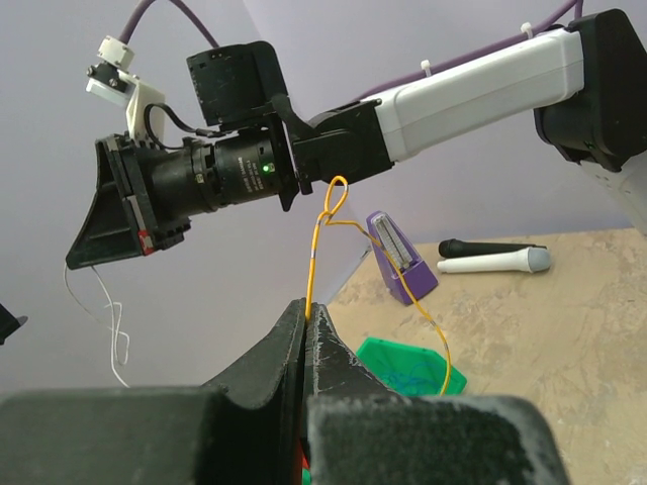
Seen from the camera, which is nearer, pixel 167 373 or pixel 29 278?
pixel 29 278

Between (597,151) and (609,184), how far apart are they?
0.063m

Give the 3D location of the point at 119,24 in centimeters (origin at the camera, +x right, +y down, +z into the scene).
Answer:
(-41.1, -43.2, 76.1)

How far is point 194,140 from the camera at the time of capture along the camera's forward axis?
328 mm

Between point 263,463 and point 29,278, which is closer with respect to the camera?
point 263,463

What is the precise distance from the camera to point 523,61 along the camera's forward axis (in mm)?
316

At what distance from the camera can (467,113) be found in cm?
32.6

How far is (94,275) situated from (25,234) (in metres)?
0.121

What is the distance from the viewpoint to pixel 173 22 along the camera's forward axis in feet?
2.703

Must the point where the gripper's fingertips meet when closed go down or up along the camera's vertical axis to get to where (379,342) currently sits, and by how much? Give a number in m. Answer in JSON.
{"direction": "down", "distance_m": 0.144}

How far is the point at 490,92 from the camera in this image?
32.2 cm

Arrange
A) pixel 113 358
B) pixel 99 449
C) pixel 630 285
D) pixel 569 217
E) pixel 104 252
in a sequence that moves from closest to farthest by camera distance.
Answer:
pixel 99 449 < pixel 104 252 < pixel 630 285 < pixel 113 358 < pixel 569 217

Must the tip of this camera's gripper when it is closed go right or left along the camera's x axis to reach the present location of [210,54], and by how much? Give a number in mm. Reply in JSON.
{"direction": "left", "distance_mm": 79}

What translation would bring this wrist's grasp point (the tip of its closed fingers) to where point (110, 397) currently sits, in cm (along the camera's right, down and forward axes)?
(-1.1, -1.1, -11.4)

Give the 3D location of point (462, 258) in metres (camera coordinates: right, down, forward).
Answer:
(0.293, 0.027, 0.868)

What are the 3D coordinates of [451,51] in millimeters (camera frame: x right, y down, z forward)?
(239, -383, 768)

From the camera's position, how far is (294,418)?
0.042 metres

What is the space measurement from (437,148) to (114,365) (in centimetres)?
80.1

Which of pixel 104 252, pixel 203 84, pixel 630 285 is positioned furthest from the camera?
pixel 630 285

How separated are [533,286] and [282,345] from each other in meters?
0.752

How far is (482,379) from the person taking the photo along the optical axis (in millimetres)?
620

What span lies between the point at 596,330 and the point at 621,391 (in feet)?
0.364

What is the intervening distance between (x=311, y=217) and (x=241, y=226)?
21.7 centimetres

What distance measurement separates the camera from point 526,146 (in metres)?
0.789

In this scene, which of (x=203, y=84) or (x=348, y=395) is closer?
(x=348, y=395)

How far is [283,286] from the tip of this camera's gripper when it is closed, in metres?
0.848

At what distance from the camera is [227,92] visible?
0.294 m
